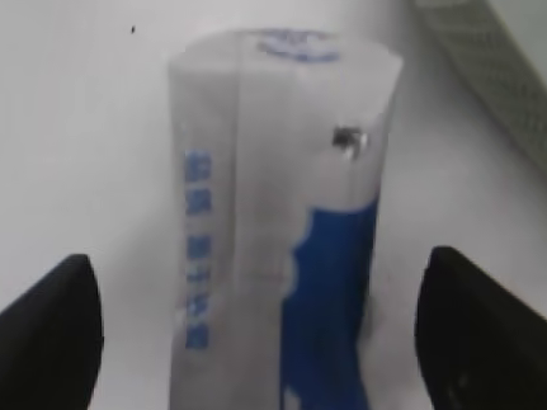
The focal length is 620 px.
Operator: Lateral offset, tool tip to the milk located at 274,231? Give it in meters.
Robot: Approximately 0.002 m right.
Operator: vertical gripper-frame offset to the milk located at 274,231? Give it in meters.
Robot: Nudge it 0.019 m up.
